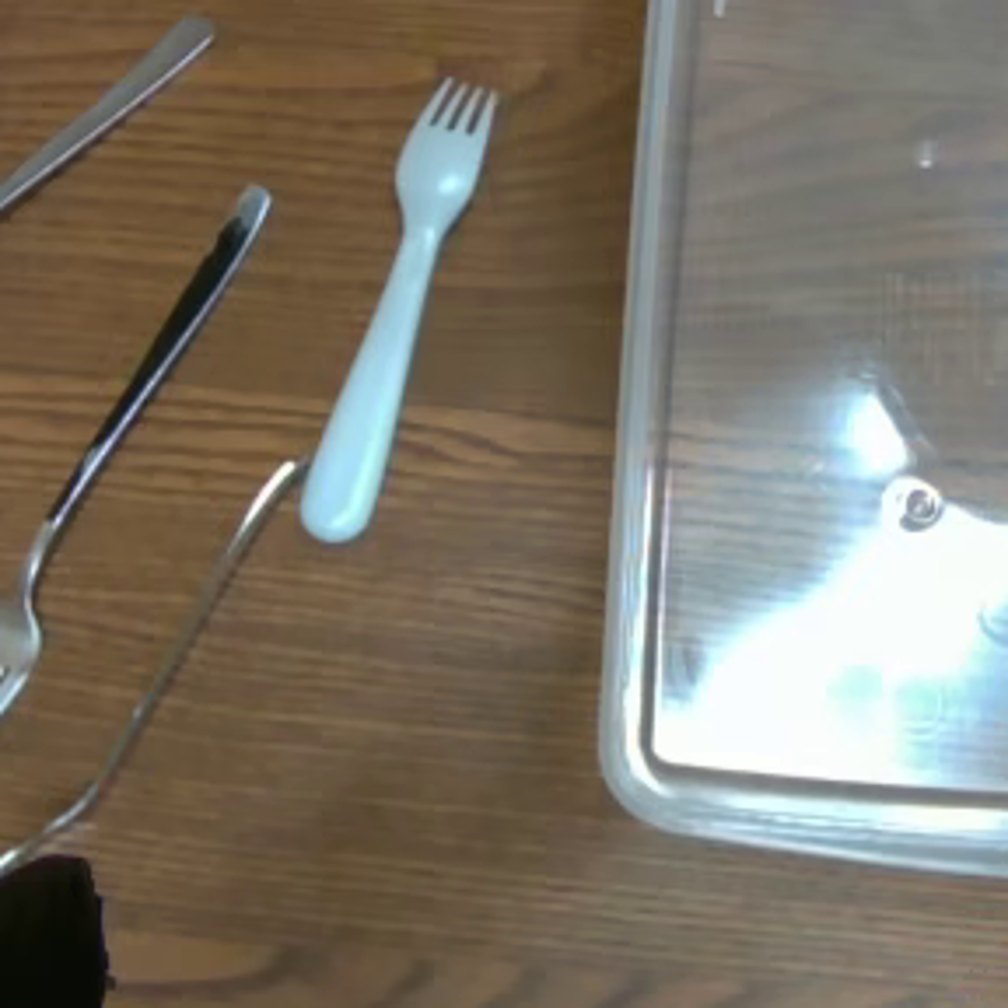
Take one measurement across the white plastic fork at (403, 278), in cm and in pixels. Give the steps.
Actual size ≈ 15.9 cm
Edge pixels: (322, 540), (464, 85)
Size in pixels = √((464 − 322)² + (540 − 85)²) = 477 px
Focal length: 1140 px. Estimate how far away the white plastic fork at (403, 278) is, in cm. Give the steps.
Distance from the camera = focal length × actual size ÷ size in pixels = 1140 × 15.9 ÷ 477 = 38.0 cm
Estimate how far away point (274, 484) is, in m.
0.347
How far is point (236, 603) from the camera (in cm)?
33.9
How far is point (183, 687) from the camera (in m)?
0.333
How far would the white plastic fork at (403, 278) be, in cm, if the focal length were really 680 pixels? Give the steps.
Distance from the camera = focal length × actual size ÷ size in pixels = 680 × 15.9 ÷ 477 = 22.7 cm
